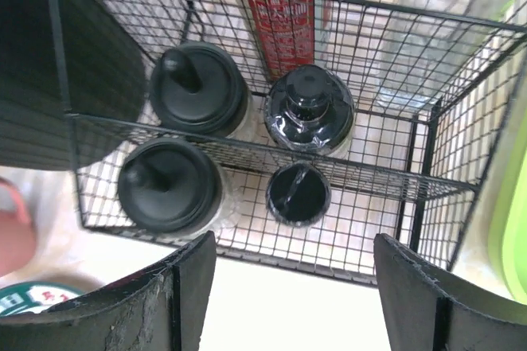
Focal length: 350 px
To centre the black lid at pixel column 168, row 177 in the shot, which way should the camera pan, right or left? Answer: left
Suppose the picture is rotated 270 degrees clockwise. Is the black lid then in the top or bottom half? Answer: bottom
